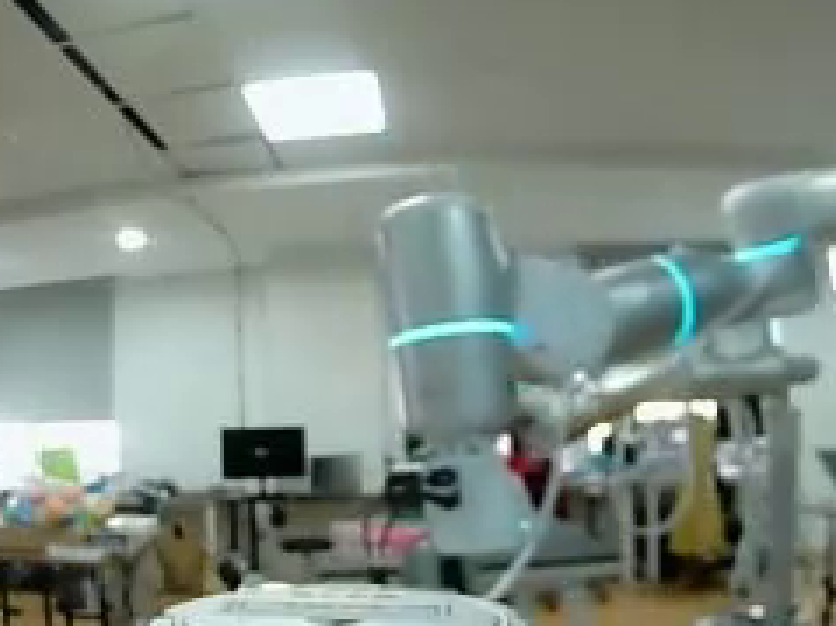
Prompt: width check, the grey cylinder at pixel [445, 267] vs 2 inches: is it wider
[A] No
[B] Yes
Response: B

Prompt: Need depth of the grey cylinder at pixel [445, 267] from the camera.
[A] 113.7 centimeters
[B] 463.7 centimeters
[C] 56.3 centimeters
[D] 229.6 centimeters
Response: C

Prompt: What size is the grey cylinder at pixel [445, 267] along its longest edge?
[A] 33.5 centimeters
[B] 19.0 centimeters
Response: B

